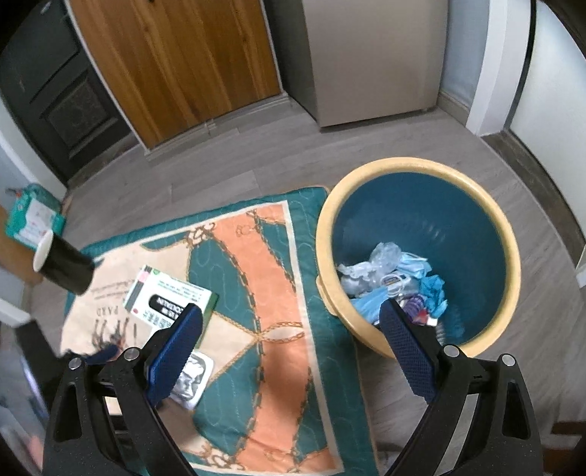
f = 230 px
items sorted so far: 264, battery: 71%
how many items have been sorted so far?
264 items have been sorted so far.
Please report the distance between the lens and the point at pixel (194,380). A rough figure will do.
8 inches.
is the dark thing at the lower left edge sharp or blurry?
blurry
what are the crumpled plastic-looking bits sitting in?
a round tub with a tan rim
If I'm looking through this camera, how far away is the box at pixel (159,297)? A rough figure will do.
10 inches.
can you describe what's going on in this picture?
a black two-part gripper reaches in from the bottom over a patterned cloth and a round tub on a grey wood-look floor. the tub holds some crumpled clear and blue plastic-looking pieces, and a few items including a green and white box are on the cloth. cabinet-like panels and a grey metallic surface stand in the background.
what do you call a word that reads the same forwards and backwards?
a palindrome
